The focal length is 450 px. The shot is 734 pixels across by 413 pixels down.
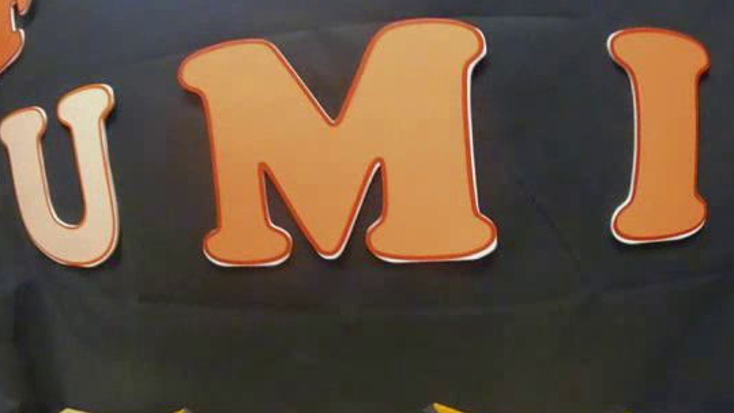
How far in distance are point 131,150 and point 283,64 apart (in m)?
0.241

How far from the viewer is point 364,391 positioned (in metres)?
0.561

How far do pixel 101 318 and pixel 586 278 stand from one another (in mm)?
711

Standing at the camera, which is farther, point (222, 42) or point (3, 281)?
point (3, 281)

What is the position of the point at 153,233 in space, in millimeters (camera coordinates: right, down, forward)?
(-284, 40, 529)

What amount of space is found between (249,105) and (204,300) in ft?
0.977

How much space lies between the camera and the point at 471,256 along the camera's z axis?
1.666ft

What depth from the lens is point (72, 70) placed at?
0.500 metres

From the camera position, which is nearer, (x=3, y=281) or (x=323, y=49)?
(x=323, y=49)

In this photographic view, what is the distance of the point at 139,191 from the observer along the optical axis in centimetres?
52.0

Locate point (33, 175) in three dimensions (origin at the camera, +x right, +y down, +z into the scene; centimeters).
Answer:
(-51.5, -6.4, 53.1)

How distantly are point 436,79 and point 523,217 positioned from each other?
0.208 meters

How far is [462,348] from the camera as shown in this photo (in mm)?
538

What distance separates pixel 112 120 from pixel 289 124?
0.253 metres

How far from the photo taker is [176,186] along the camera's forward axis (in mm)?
516

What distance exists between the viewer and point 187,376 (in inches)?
22.53

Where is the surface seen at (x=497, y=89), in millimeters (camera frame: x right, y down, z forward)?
(156, -154, 477)

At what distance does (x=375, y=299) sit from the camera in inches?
20.73

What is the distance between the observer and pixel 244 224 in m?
0.513

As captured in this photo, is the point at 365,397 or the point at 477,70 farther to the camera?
the point at 365,397

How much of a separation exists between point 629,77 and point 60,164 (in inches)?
31.87
